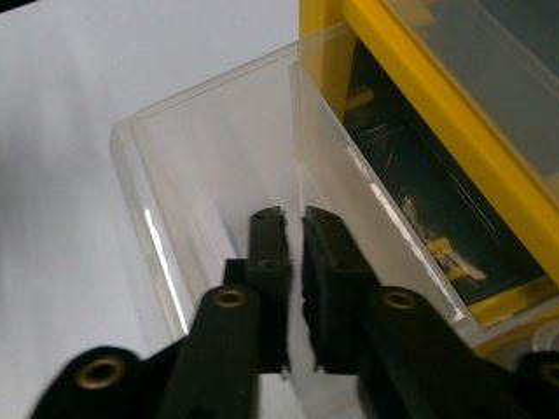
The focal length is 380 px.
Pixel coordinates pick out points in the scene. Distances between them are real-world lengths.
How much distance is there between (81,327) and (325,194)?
159 mm

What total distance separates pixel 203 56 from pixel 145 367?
0.272m

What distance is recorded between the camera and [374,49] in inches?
5.21

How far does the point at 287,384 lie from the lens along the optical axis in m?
0.191

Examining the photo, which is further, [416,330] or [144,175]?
[144,175]

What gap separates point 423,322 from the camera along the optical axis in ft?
0.213

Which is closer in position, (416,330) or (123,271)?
(416,330)

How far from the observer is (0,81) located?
28.8 cm

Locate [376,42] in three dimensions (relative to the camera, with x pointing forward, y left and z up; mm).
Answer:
(129, -32, 56)

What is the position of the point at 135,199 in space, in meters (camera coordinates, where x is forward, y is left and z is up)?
(0.124, 0.048, 0.003)

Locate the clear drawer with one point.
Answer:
(208,164)

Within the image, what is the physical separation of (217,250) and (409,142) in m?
0.127

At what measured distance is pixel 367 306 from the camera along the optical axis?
7.1 centimetres

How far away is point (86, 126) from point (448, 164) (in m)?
0.239

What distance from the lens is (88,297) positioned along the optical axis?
0.703 ft

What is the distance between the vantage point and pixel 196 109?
0.149 metres

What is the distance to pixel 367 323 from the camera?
6.9 cm

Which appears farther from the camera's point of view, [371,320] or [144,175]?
[144,175]
